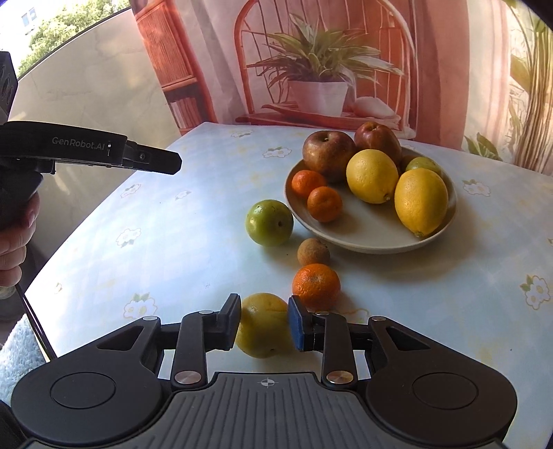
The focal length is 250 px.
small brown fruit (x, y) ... (314, 252)
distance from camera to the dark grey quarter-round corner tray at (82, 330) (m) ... Can't see any dark grey quarter-round corner tray.
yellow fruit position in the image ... (263, 326)
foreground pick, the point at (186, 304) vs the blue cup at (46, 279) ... No blue cup in this image.
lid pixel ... No lid in this image.
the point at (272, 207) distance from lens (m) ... 0.240
